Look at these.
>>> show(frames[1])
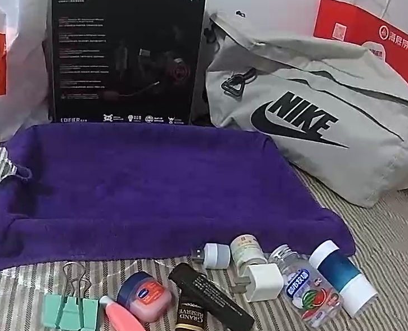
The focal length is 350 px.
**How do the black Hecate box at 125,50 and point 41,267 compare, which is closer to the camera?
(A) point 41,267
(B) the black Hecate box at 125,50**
A

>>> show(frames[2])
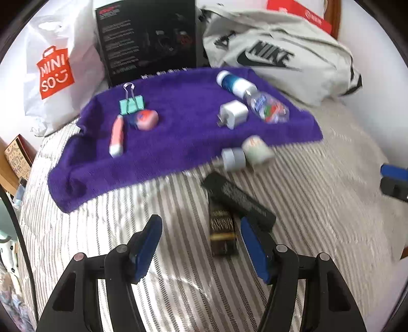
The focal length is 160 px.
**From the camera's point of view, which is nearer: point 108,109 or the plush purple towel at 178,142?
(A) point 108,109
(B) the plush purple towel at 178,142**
B

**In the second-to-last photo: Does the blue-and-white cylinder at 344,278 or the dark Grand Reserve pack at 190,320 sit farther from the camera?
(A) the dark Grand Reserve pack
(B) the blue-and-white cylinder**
B

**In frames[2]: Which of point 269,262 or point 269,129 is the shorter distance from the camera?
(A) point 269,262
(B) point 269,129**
A

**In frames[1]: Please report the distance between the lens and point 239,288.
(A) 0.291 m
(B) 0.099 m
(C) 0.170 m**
A

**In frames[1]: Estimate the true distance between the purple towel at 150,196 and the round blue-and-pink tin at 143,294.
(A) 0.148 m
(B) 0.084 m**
A

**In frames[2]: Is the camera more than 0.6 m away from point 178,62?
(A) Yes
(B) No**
B

